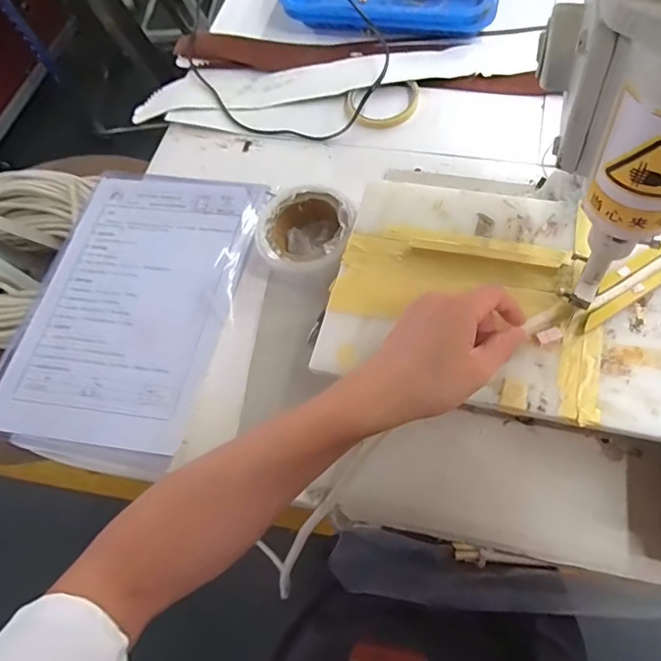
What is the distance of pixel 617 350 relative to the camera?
369 millimetres

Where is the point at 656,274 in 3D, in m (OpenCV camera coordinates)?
(0.271, -0.046, 0.370)

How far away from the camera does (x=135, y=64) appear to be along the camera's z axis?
64.31 inches

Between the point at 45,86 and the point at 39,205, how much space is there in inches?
36.88

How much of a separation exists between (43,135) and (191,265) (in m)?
1.368

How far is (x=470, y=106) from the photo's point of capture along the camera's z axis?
1.816 ft

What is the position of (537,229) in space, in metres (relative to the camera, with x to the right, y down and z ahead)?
(0.189, -0.093, 0.420)

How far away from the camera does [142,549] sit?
36.9cm

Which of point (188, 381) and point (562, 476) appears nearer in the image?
point (562, 476)

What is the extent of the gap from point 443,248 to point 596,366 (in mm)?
161

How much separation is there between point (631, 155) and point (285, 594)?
68.0 centimetres

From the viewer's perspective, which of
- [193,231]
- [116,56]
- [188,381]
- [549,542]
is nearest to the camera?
[549,542]

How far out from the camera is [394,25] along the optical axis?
0.591m

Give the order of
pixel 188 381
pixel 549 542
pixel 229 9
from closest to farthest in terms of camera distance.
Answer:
pixel 549 542, pixel 188 381, pixel 229 9

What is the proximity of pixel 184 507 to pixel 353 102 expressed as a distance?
46.7cm

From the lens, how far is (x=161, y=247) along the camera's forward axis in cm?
59.0

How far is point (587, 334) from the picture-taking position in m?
0.378

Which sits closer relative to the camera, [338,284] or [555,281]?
[555,281]

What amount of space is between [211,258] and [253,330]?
9.8 centimetres

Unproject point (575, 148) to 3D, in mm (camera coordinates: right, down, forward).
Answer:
(131, -97, 239)

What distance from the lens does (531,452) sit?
423 millimetres

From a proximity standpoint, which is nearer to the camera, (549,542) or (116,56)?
(549,542)

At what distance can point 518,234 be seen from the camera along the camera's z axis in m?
0.423
